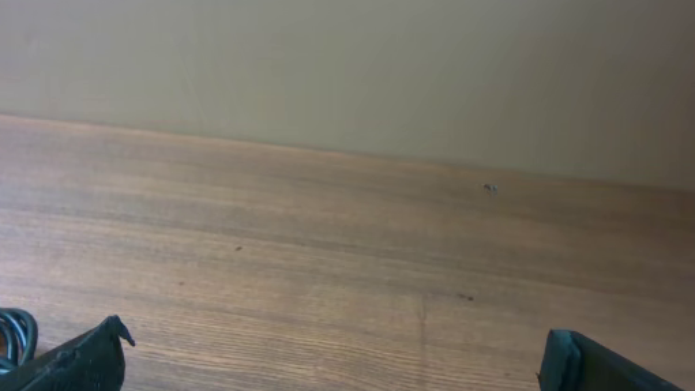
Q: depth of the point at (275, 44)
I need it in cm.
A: 57.0
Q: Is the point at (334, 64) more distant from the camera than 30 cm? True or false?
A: True.
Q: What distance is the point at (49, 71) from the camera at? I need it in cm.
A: 60.0
